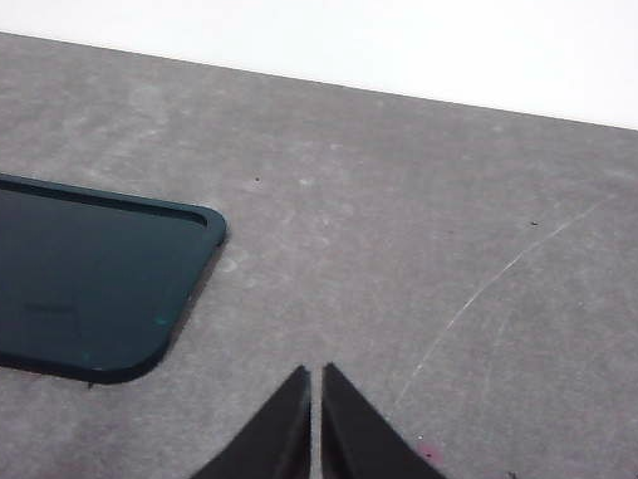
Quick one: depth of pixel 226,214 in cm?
roughly 40.6cm
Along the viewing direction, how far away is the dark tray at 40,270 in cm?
roughly 32.1cm
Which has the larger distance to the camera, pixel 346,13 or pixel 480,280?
pixel 346,13
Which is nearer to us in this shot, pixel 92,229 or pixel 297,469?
pixel 297,469
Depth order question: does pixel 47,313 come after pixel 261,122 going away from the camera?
no
